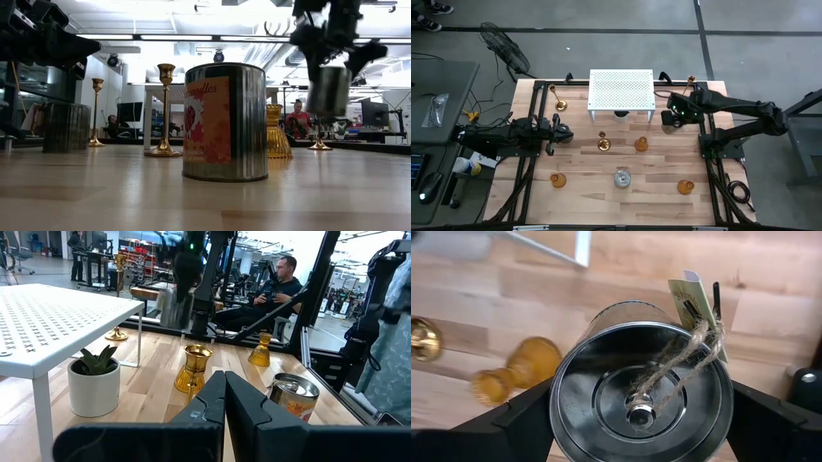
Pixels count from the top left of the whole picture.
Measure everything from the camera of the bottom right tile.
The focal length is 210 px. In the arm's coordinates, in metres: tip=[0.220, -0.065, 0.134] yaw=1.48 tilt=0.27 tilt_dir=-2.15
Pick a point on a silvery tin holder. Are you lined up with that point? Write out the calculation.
Silvery tin holder: at (611, 430)
Going straight down, the gripper lands at: (640, 382)
Offset right in the picture ≈ -0.009 m
Offset up in the picture ≈ -0.015 m
Picture right, in the arm's axes = (cos(yaw), sin(yaw)) = (cos(1.48), sin(1.48)) = (0.091, 0.996)
Picture up, in the arm's axes = (-sin(yaw), cos(yaw)) = (-0.996, 0.091)
Move = offset right × picture right + offset up × picture up = -0.009 × (0.091, 0.996) + (-0.015) × (-0.996, 0.091) = (0.014, -0.010) m
Target = tip + move = (0.220, -0.065) + (0.014, -0.010) = (0.234, -0.075) m
Distance to move = √(0.014² + (-0.010)²) = 0.017 m
Lined up (within 0.02 m)? 0.017 < 0.02, so yes
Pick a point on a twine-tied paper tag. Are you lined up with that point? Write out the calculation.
Twine-tied paper tag: at (694, 295)
Going straight down, the gripper lands at: (640, 382)
Offset right in the picture ≈ 0.023 m
Offset up in the picture ≈ 0.044 m
Picture right, in the arm's axes = (cos(yaw), sin(yaw)) = (cos(1.48), sin(1.48)) = (0.091, 0.996)
Picture up, in the arm's axes = (-sin(yaw), cos(yaw)) = (-0.996, 0.091)
Move = offset right × picture right + offset up × picture up = 0.023 × (0.091, 0.996) + 0.044 × (-0.996, 0.091) = (-0.042, 0.027) m
Target = tip + move = (0.220, -0.065) + (-0.042, 0.027) = (0.178, -0.038) m
Distance to move = √((-0.042)² + 0.027²) = 0.050 m
Lined up (within 0.02 m)? 0.050 ≥ 0.02, so no
